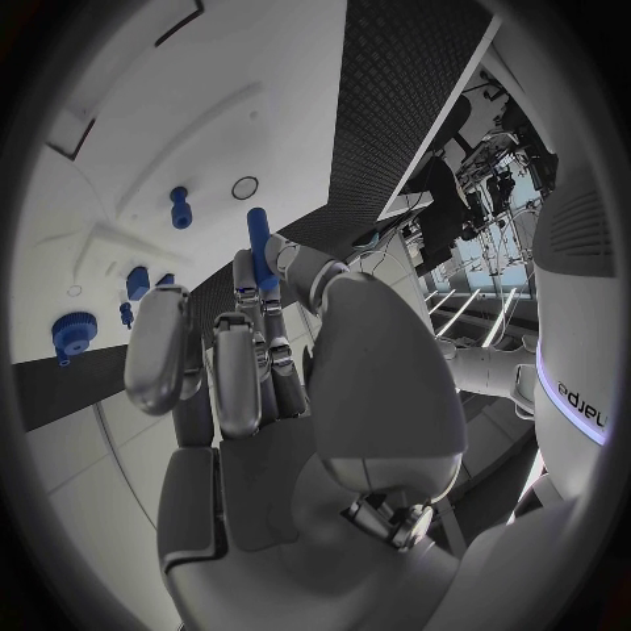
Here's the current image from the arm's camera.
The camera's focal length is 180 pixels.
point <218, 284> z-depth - 272 mm
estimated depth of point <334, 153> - 146 mm
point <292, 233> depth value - 263 mm
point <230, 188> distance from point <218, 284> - 187 mm
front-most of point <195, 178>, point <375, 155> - point <195, 178>
